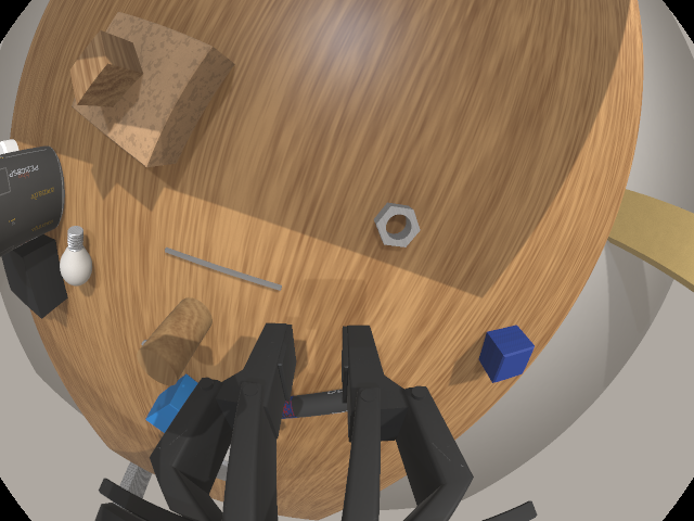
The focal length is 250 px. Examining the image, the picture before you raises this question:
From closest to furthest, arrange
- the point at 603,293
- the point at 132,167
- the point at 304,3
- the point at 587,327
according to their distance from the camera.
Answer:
the point at 304,3 → the point at 132,167 → the point at 603,293 → the point at 587,327

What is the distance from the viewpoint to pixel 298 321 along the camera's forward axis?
0.151 metres

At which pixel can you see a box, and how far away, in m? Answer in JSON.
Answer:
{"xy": [161, 91], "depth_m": 0.073}

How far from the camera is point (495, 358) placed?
14.6cm

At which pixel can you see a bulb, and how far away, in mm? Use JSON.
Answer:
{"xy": [76, 258], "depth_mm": 108}

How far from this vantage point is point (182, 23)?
0.252 ft

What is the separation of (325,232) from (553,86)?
17.3 centimetres

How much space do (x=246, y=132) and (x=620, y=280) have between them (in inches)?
99.21

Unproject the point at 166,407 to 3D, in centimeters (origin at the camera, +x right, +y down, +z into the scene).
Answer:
(-14.3, 11.6, 14.2)

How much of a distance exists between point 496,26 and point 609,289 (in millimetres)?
2292

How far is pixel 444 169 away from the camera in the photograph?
0.119 metres

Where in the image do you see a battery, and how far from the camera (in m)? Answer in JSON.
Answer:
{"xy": [315, 405], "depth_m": 0.164}

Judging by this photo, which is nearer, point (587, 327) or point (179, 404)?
point (179, 404)

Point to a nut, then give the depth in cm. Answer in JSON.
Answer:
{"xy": [402, 234], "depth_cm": 12.6}

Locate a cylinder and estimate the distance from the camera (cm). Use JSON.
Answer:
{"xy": [175, 341], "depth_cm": 11.0}

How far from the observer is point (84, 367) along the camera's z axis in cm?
18.5

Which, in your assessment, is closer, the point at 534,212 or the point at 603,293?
the point at 534,212

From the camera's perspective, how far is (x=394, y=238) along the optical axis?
12.4 centimetres

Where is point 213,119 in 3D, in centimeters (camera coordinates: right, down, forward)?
(-6.9, -7.2, 10.4)

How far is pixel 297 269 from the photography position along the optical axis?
0.452ft

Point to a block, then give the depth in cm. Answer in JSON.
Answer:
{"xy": [505, 353], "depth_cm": 13.7}

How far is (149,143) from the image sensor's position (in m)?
0.081

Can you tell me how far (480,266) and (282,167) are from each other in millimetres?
126
